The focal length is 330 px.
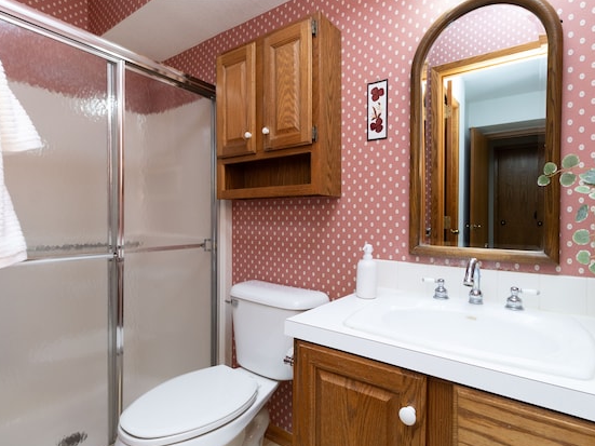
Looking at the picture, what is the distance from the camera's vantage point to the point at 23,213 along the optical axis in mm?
1237

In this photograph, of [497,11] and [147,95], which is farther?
[147,95]

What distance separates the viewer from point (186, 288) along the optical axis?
5.91 ft

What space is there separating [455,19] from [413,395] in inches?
48.8

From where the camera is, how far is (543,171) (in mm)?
1024

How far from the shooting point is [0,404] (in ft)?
4.00

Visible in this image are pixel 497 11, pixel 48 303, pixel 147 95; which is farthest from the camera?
pixel 147 95

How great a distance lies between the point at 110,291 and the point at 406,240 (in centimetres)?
130

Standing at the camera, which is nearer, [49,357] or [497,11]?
[497,11]

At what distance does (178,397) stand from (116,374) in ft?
1.62

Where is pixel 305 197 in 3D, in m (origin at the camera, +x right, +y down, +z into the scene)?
(0.04, -0.12, 1.58)

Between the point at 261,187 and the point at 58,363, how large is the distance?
1.12m

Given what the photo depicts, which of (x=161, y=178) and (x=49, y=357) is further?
(x=161, y=178)

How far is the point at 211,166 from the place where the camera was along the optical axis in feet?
6.28

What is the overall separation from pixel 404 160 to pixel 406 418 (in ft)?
2.96

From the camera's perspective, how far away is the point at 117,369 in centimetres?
151

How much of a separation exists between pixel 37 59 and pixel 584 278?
2012 millimetres

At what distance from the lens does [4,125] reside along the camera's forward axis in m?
0.86

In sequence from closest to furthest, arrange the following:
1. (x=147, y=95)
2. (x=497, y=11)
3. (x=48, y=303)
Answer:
1. (x=497, y=11)
2. (x=48, y=303)
3. (x=147, y=95)

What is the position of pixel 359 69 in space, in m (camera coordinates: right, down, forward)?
(0.26, -0.65, 1.40)

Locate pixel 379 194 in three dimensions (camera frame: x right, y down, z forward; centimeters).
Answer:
(34, -12, 135)

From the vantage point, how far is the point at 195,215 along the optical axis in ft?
6.04

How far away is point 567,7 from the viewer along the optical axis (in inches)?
39.4
